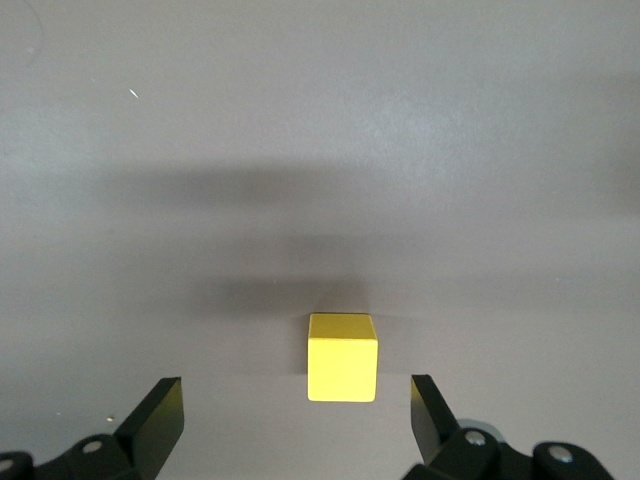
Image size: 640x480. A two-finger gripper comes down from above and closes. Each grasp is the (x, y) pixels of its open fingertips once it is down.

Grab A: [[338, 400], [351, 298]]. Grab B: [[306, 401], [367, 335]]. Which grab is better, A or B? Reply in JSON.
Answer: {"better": "A", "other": "finger_hits_object"}

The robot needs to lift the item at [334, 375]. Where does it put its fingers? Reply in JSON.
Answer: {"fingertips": [[298, 350], [385, 351]]}

